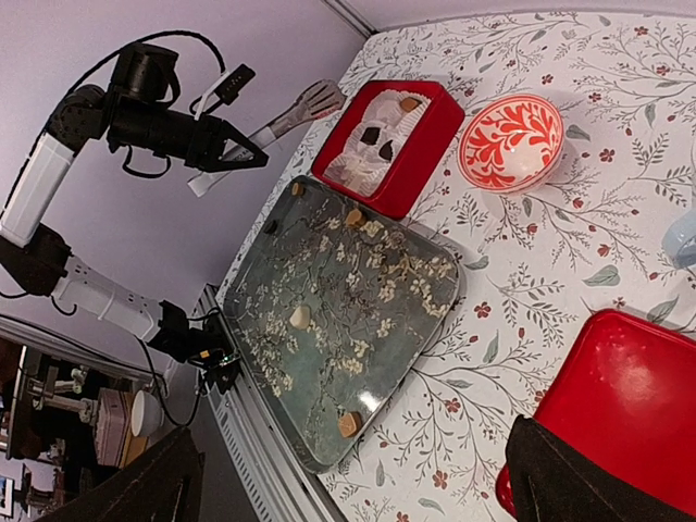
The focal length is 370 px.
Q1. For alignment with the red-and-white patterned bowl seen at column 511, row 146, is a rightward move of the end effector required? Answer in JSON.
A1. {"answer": true}

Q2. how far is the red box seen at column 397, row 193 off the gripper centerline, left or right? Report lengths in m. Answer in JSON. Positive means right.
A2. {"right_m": 0.057}

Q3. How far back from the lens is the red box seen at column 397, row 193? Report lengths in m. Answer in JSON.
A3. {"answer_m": 0.442}

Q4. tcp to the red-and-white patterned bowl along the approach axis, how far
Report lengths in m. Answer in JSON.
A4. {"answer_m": 0.316}

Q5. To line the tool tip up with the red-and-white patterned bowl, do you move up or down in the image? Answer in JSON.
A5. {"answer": "up"}

